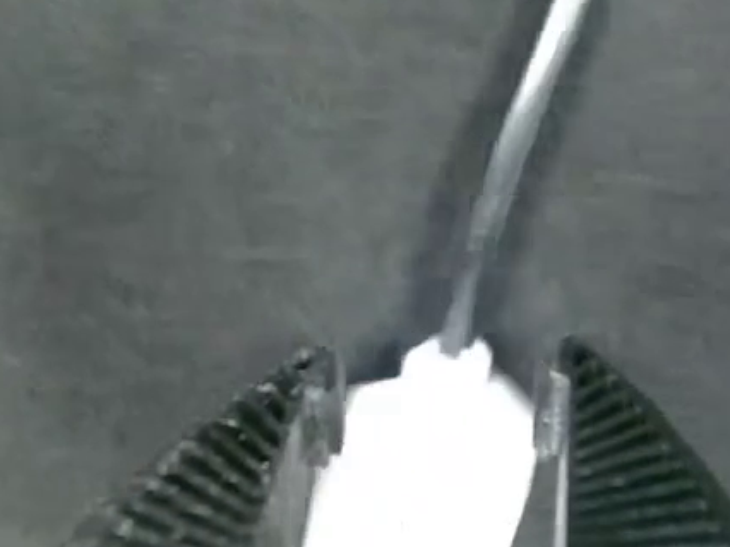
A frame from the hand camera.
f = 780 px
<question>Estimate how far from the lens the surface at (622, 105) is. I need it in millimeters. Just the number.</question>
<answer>120</answer>
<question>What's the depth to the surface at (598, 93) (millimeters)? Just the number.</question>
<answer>120</answer>
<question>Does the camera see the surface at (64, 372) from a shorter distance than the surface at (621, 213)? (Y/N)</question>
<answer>N</answer>
